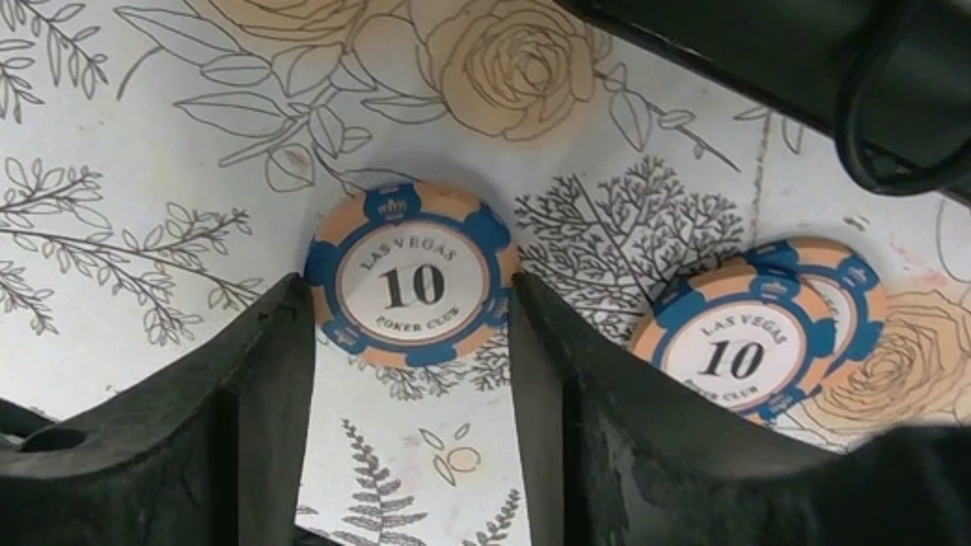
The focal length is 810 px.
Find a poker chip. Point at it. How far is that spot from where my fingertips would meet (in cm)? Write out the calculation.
Where the fingertips would meet: pixel (411, 292), depth ≈ 14.9 cm
Poker chip: pixel (410, 267), depth ≈ 14.6 cm
Forward = object depth - fingertip depth = 14.6 - 14.9 = -0.3 cm
Right of the fingertips ≈ 0.0 cm
Down from the fingertips ≈ -0.5 cm
Distance = √(forward² + right² + down²) = √((-0.3)² + 0.0² + (-0.5)²) = 0.6 cm
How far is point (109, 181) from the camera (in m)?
0.139
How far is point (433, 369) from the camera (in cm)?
16.3
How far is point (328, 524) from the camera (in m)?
0.184
